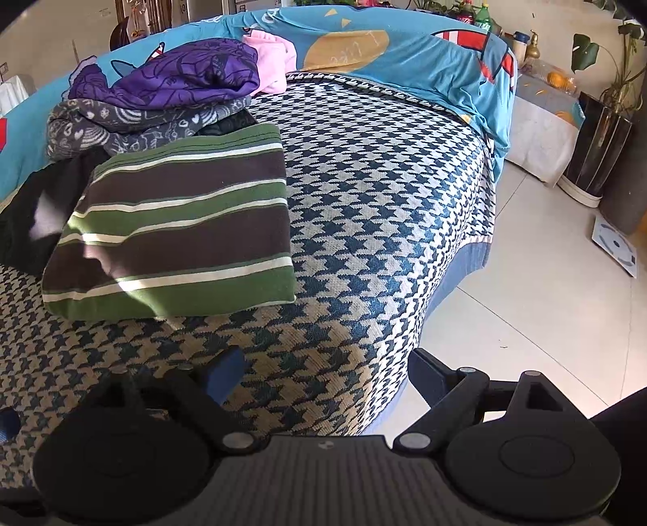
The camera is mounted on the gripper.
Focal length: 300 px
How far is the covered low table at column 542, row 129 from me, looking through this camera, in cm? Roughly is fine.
87 cm
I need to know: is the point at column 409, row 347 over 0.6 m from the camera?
no
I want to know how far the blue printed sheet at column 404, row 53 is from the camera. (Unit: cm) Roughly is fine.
37 cm
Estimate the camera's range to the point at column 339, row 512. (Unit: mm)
39 mm
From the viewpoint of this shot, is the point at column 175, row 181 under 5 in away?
no
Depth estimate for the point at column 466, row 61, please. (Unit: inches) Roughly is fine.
13 in
